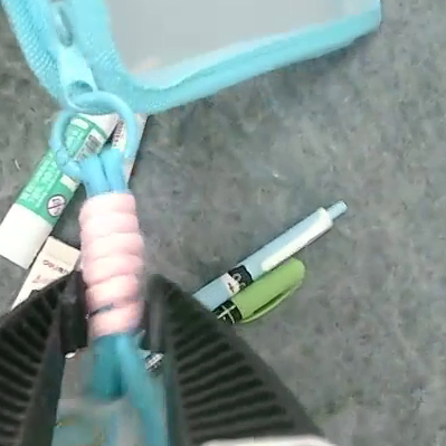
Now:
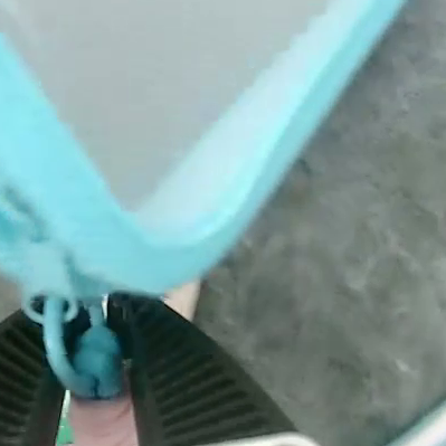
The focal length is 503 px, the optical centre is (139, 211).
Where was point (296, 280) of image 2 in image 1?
[211, 122]
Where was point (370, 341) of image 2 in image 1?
[257, 167]
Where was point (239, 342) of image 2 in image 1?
[171, 158]
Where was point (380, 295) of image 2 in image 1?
[265, 138]
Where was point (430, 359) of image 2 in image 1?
[296, 184]
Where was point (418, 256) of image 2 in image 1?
[290, 116]
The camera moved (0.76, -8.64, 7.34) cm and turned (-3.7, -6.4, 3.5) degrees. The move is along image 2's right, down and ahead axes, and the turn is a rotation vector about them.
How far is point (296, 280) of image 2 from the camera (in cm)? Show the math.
In image 1: (211, 122)
Lens distortion: small
With the camera's turn undone = (211, 122) rotated by (3.7, 6.4, -3.5) degrees = (264, 79)
Shift in y = 79 − 280 = -201 px
Pixels from centre = 79 − 211 = -132 px
Depth = (focal length × move down − pixels from centre × move ahead) / shift = (503 × (-8.64) − (-132) × 7.34) / (-201) = (-4345.92 − (-968.88)) / (-201) = -3377.04 / (-201) = 16.8 cm
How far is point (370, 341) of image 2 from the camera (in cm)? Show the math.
In image 1: (257, 167)
Lens distortion: small
With the camera's turn undone = (257, 167) rotated by (3.7, 6.4, -3.5) degrees = (315, 123)
Shift in y = 123 − 341 = -218 px
Pixels from centre = 123 − 211 = -88 px
Depth = (focal length × move down − pixels from centre × move ahead) / shift = (503 × (-8.64) − (-88) × 7.34) / (-218) = (-4345.92 − (-645.92)) / (-218) = -3700 / (-218) = 17.0 cm
